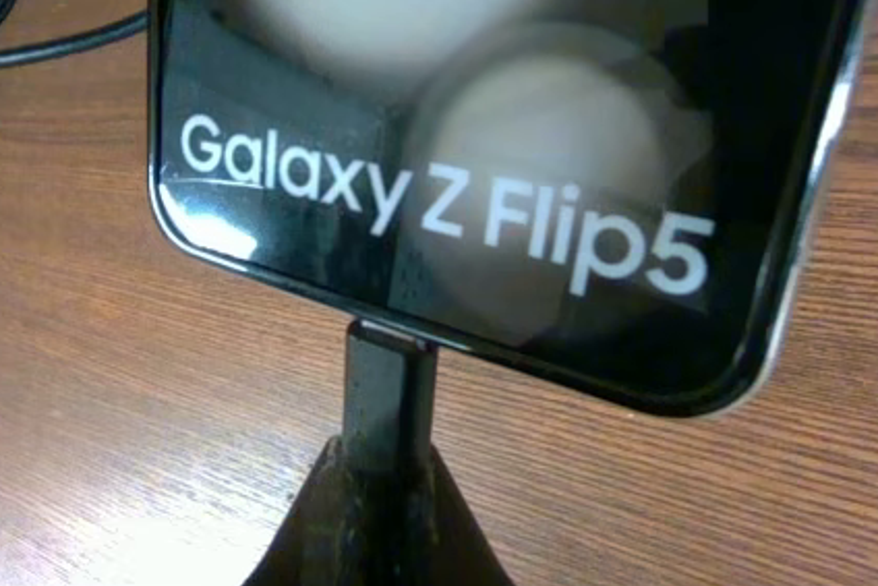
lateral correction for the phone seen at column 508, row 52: Right.
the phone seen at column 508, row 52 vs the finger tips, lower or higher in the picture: Higher.
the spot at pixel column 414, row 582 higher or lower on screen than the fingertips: Lower.
